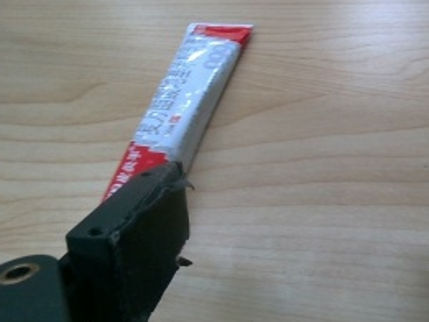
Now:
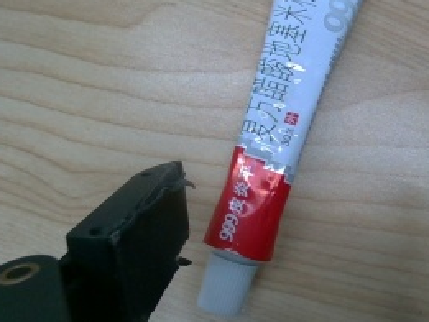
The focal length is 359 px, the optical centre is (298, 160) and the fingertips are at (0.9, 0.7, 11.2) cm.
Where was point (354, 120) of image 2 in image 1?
[238, 130]
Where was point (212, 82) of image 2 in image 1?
[128, 124]
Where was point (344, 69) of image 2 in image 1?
[230, 100]
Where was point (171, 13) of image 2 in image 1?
[103, 88]
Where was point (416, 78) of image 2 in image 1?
[285, 96]
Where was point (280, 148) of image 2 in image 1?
[164, 137]
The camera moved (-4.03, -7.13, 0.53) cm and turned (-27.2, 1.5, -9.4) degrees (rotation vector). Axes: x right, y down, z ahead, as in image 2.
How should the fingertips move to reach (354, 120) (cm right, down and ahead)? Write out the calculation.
Match in image 1: (238, 130)
Lens distortion: small
Without the rotation = (238, 130) rotated by (27.2, -1.5, 9.4) degrees = (239, -77)
Shift in y = -77 − 120 = -197 px
Pixels from centre = -77 − 160 = -237 px
Depth = (focal length × move down − pixels from centre × move ahead) / shift = (359 × (-7.13) − (-237) × 0.53) / (-197) = (-2559.67 − (-125.61)) / (-197) = -2434.06 / (-197) = 12.4 cm
Right of the camera = (x − centre x) × depth / focal length = (354 − 298) × 12.4 / 359 = 1.9 cm
Down from the camera = (y − centre y) × depth / focal length = (120 − 160) × 12.4 / 359 = -1.4 cm
Offset = (right, down, depth) − fingertips = (1.9, -1.4, 12.4) − (0.9, 0.7, 11.2) = (1.0, -2.1, 1.2) cm
Between the fingers? no
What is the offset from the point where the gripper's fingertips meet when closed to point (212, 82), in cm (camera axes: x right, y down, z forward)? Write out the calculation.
Match in image 1: (128, 124)
Lens distortion: small
Without the rotation = (128, 124) rotated by (27.2, -1.5, 9.4) degrees = (105, -112)
Shift in y = -112 − 82 = -194 px
Pixels from centre = -112 − 160 = -272 px
Depth = (focal length × move down − pixels from centre × move ahead) / shift = (359 × (-7.13) − (-272) × 0.53) / (-194) = (-2559.67 − (-144.16)) / (-194) = -2415.51 / (-194) = 12.5 cm
Right of the camera = (x − centre x) × depth / focal length = (212 − 298) × 12.5 / 359 = -3.0 cm
Down from the camera = (y − centre y) × depth / focal length = (82 − 160) × 12.5 / 359 = -2.7 cm
Offset = (right, down, depth) − fingertips = (-3.0, -2.7, 12.5) − (0.9, 0.7, 11.2) = (-3.9, -3.4, 1.3) cm
Between the fingers? no
